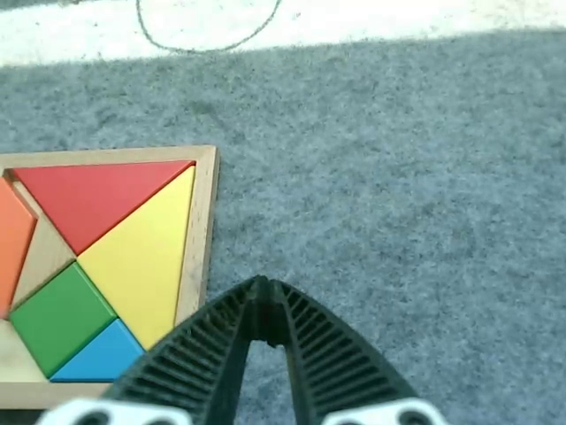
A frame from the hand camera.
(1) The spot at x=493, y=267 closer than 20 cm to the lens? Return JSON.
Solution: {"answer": true}
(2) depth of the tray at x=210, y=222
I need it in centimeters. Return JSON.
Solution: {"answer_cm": 18.6}
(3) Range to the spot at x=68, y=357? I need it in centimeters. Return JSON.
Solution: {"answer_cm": 16.0}
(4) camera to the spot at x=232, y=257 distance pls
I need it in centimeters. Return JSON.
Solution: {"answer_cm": 18.0}
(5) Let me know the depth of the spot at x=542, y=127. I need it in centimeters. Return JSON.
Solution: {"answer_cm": 19.5}
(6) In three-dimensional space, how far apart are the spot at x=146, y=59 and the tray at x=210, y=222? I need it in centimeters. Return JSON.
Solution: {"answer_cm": 12.5}
